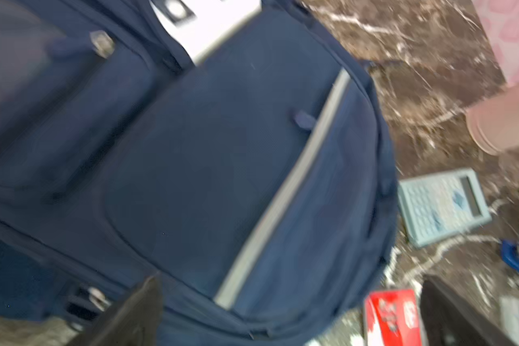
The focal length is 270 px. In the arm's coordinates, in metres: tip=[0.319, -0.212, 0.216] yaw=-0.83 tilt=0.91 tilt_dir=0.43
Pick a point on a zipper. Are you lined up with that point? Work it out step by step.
Zipper: pixel (227, 295)
Going straight down, the gripper lands at: (234, 276)
Error right in the picture ~ -0.004 m
Error up in the picture ~ -0.010 m
Picture right, in the arm's axes = (cos(yaw), sin(yaw)) = (cos(-0.83), sin(-0.83)) = (0.675, -0.738)
Picture up, in the arm's axes = (-sin(yaw), cos(yaw)) = (0.738, 0.675)
Move = error right * picture right + error up * picture up = -0.004 * (0.675, -0.738) + (-0.010) * (0.738, 0.675) = (-0.010, -0.004) m
New position = tip + move = (0.319, -0.212) + (-0.010, -0.004) = (0.309, -0.216) m
Distance to move = sqrt((-0.010)**2 + (-0.004)**2) = 0.011 m
Lined up (within 0.02 m)? 0.011 < 0.02, so yes
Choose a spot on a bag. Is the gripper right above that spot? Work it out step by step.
Bag: pixel (149, 124)
Going straight down, the gripper lands at: (234, 276)
Error right in the picture ~ -0.063 m
Error up in the picture ~ 0.087 m
Picture right, in the arm's axes = (cos(yaw), sin(yaw)) = (cos(-0.83), sin(-0.83)) = (0.675, -0.738)
Picture up, in the arm's axes = (-sin(yaw), cos(yaw)) = (0.738, 0.675)
Move = error right * picture right + error up * picture up = -0.063 * (0.675, -0.738) + 0.087 * (0.738, 0.675) = (0.022, 0.105) m
New position = tip + move = (0.319, -0.212) + (0.022, 0.105) = (0.341, -0.107) m
Distance to move = sqrt(0.022**2 + 0.105**2) = 0.107 m
Lined up (within 0.02 m)? 0.107 >= 0.02, so no
